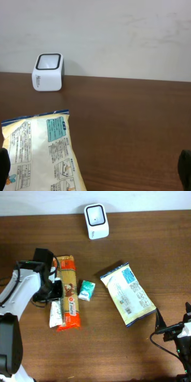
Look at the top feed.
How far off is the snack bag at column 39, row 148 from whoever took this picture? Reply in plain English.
The photo places the snack bag at column 39, row 148 at a depth of 29.1 cm.
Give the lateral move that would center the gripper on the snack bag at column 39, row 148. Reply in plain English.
The left-right offset of the snack bag at column 39, row 148 with respect to the end effector is 9.2 cm to the left.
